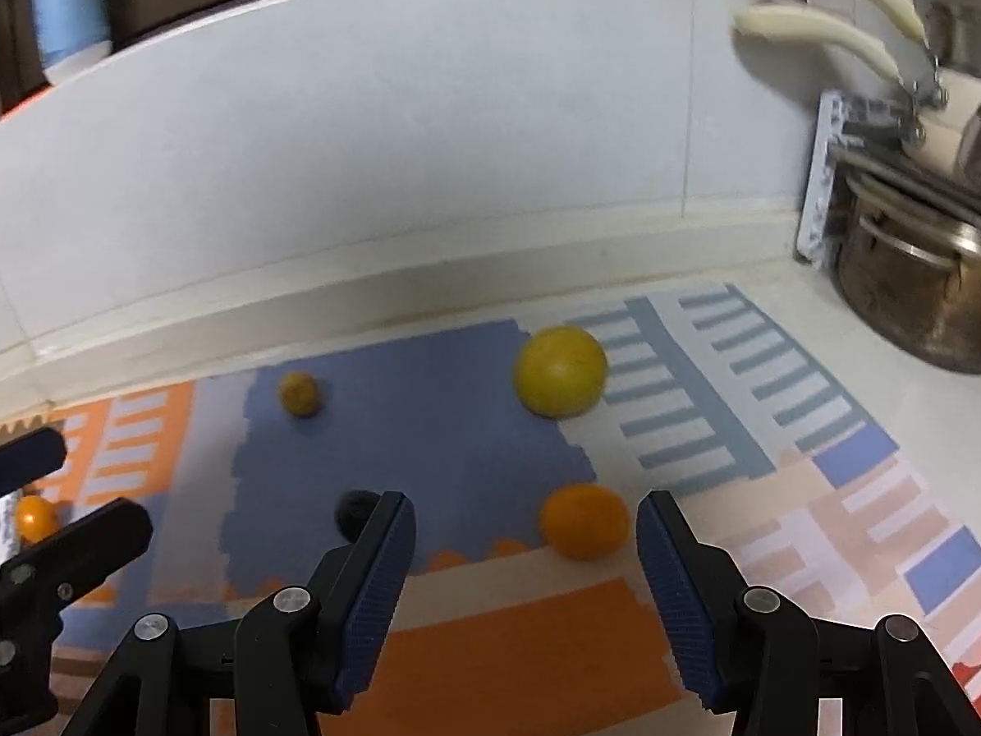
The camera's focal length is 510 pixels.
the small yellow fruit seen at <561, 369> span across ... 4.7 centimeters
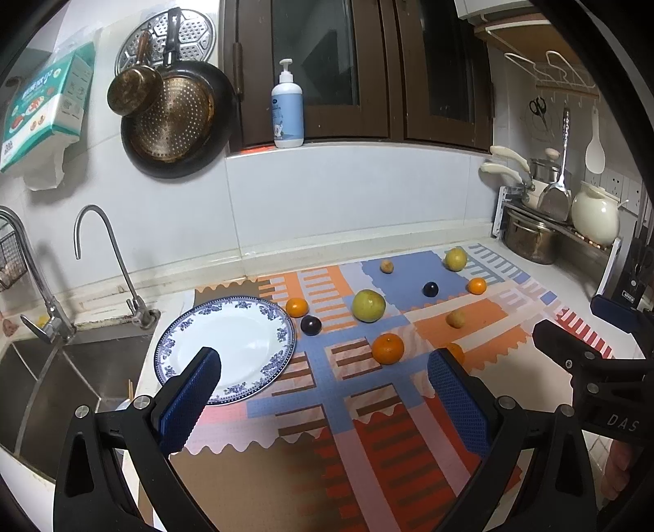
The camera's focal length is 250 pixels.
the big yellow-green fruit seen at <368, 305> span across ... 5.0 centimeters
